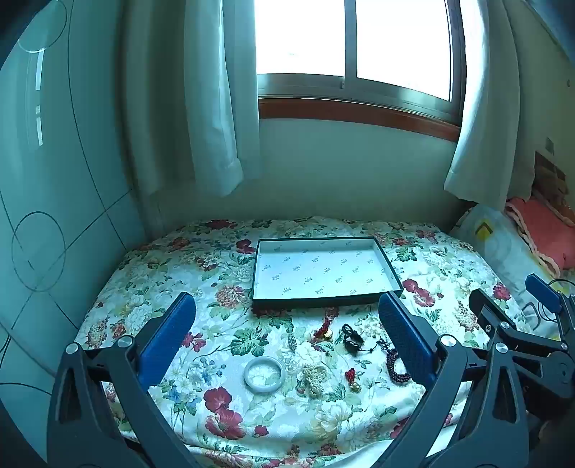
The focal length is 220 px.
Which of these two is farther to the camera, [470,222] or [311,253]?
[470,222]

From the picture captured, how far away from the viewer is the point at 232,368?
0.33m

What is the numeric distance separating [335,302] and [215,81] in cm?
58.3

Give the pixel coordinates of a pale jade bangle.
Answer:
[264,373]

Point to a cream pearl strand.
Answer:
(314, 378)

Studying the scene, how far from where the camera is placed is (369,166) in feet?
2.44

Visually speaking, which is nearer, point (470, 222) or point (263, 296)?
point (263, 296)

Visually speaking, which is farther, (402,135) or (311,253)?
(402,135)

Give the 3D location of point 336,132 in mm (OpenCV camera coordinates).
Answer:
(164, -337, 681)

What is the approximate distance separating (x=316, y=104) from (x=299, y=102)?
5.6 cm

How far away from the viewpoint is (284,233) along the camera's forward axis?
70.7 cm

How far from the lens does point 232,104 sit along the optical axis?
0.53 m

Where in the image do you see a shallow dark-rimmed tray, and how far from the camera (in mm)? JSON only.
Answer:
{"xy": [392, 270], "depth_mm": 493}

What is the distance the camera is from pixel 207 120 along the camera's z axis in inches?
18.58

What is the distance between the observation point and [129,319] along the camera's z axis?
384 mm

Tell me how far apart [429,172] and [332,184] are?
1.384 feet

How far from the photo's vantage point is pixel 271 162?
734 mm

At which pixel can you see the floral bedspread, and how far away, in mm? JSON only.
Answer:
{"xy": [161, 273], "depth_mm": 520}

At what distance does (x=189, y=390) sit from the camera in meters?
0.28

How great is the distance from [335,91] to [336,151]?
0.24 m

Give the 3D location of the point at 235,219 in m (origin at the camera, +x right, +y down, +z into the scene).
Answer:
(-0.199, -0.050, 0.838)
